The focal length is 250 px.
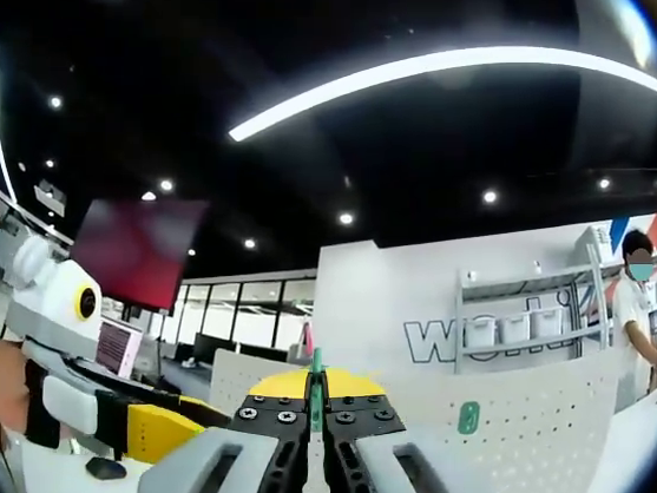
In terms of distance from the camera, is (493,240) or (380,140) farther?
(493,240)

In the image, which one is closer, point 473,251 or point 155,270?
point 155,270

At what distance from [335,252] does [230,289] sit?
2.70m

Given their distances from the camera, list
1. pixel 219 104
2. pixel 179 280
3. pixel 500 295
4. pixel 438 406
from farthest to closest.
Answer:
pixel 500 295
pixel 219 104
pixel 179 280
pixel 438 406

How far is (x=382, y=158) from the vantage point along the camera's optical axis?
90.47 inches

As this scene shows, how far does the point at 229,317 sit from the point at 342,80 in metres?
4.45

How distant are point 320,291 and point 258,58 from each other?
2.61 m

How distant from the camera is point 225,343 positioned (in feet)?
8.31

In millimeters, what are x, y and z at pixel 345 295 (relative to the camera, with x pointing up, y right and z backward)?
(-577, 197, -2903)

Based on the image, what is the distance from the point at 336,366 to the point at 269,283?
2.26 metres

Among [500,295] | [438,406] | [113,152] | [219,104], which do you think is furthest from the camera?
[113,152]

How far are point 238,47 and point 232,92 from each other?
46.1 centimetres

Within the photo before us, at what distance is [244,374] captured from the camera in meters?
0.40

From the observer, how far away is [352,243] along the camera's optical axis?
323.6 centimetres

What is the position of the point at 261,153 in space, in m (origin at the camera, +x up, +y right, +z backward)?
(0.977, -0.695, -2.426)

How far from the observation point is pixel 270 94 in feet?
6.07

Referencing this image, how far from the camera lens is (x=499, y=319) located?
1.69 m

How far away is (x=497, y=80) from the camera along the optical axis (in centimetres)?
133.5

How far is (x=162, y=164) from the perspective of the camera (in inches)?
100.47

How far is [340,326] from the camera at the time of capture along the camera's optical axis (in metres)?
2.74

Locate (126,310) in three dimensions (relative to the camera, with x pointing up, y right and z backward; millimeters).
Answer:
(-218, -695, -633)

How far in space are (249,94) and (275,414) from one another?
2.38 meters

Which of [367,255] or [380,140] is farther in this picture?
[367,255]
